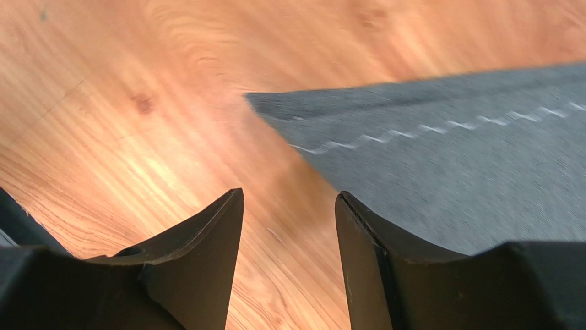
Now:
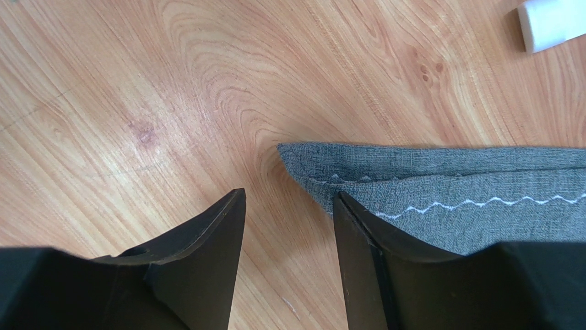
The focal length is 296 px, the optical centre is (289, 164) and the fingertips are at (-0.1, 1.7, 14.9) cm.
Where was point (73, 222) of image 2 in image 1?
[100, 177]
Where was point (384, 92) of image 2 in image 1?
[332, 43]
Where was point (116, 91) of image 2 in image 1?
[119, 74]
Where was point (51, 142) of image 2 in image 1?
[78, 118]
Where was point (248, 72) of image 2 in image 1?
[216, 44]
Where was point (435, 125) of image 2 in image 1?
[383, 64]
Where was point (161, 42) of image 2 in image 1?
[146, 31]
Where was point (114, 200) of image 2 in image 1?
[127, 157]
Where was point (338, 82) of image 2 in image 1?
[290, 40]
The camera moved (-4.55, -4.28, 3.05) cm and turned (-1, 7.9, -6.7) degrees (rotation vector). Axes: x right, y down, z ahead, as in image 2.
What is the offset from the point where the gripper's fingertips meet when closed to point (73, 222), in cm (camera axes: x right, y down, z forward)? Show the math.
In image 1: (100, 177)
Lens distortion: small
Without the rotation = (100, 177) rotated by (1, -7.9, 6.7) degrees = (37, 146)
Shift in y = 146 - 222 = -76 px
Pixels from centre = 146 - 164 = -18 px
Depth = (focal length * move down - pixels from centre * move ahead) / shift = (296 * (-4.28) - (-18) * 3.05) / (-76) = (-1266.88 - (-54.9)) / (-76) = -1211.98 / (-76) = 15.9 cm
Right of the camera ~ -11.8 cm
Down from the camera ~ 3.2 cm
Offset = (right, down, depth) - fingertips = (-11.8, 3.2, 15.9) - (-0.1, 1.7, 14.9) = (-11.7, 1.5, 1.0) cm
Between the fingers? no
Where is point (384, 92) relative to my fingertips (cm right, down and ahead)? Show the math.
In image 1: (332, 43)
Lens distortion: small
Without the rotation = (332, 43) rotated by (1, -7.9, 6.7) degrees = (305, 42)
Shift in x = 305 - 384 = -79 px
Pixels from centre = 305 - 289 = 16 px
Depth = (focal length * move right - pixels from centre * move ahead) / shift = (296 * (-4.55) - 16 * 3.05) / (-79) = (-1346.8 - 48.8) / (-79) = -1395.6 / (-79) = 17.7 cm
Right of the camera = (x - centre x) * depth / focal length = (384 - 289) * 17.7 / 296 = 5.7 cm
Down from the camera = (y - centre y) * depth / focal length = (92 - 164) * 17.7 / 296 = -4.3 cm
Offset = (right, down, depth) - fingertips = (5.7, -4.3, 17.7) - (-0.1, 1.7, 14.9) = (5.8, -6.0, 2.8) cm
Between the fingers? no
